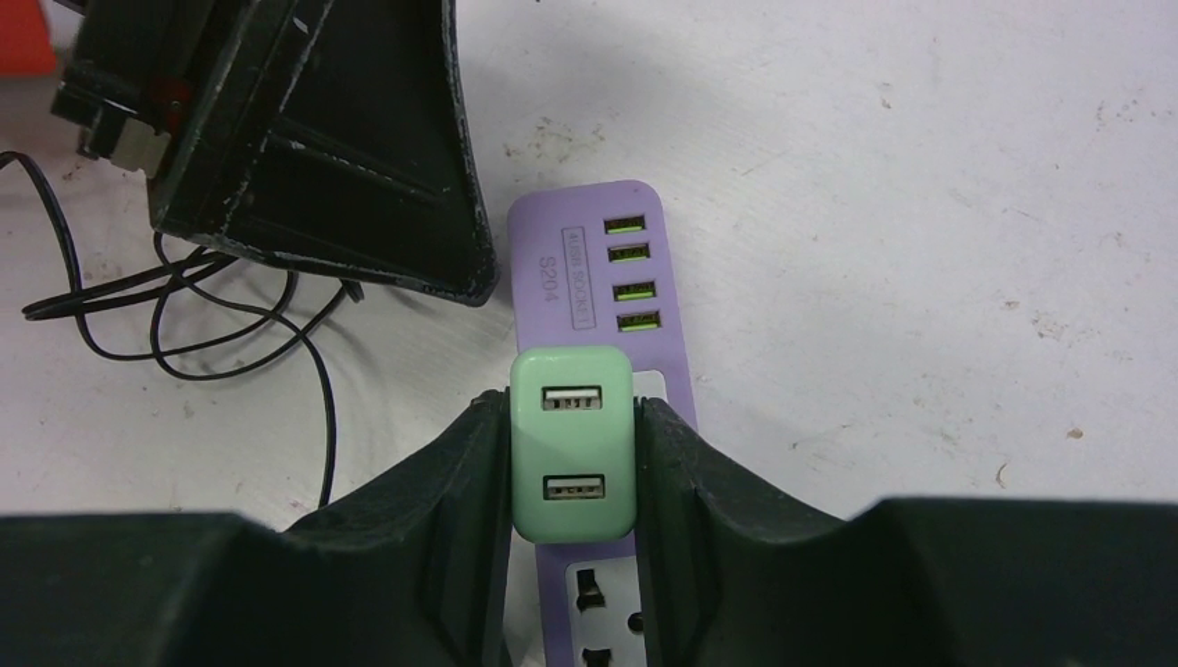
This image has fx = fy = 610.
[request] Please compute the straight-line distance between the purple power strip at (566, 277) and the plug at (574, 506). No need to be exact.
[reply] 8cm.
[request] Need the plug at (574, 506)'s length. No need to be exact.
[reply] 4cm.
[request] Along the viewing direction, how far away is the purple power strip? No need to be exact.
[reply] 18cm.
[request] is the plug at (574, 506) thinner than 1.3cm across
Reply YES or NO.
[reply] NO.
